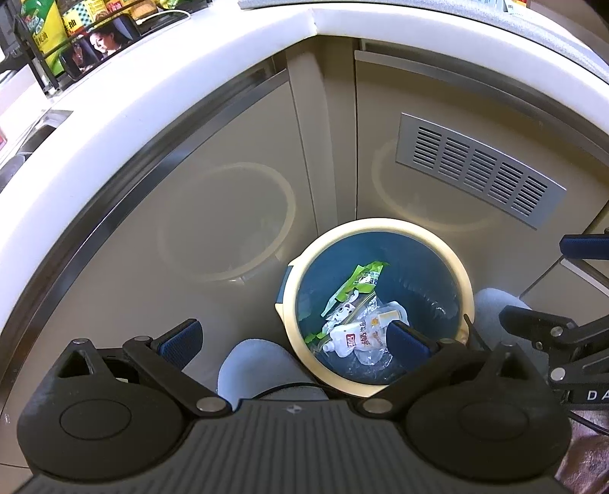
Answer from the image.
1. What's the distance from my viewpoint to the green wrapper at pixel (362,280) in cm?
About 53.6cm from the camera.
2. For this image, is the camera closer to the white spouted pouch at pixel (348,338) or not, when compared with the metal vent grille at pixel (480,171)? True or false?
false
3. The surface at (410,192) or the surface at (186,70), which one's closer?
That would be the surface at (186,70).
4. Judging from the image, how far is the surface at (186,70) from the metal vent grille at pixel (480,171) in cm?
34.6cm or so.
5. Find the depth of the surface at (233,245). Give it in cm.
About 33.7cm.
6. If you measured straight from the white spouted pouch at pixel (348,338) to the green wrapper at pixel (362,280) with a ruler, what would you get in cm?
Straight line: 12.7cm.
